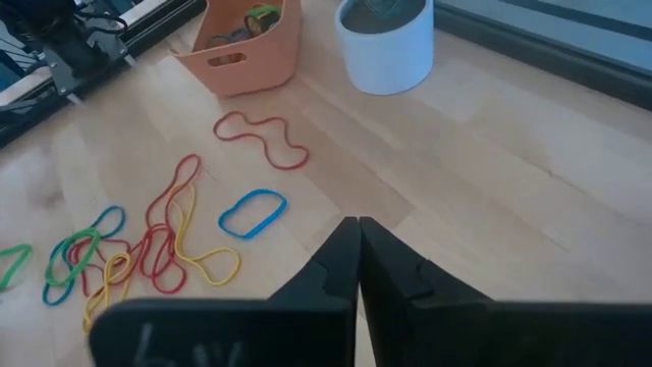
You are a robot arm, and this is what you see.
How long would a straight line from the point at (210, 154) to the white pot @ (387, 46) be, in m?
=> About 0.228 m.
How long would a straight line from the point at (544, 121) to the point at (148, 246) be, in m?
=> About 0.397 m.
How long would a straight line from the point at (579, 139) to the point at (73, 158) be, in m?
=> About 0.589 m.
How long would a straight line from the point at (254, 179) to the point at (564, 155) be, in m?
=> About 0.284 m.
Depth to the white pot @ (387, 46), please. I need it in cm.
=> About 30.5 cm.
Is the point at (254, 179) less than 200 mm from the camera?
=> No.
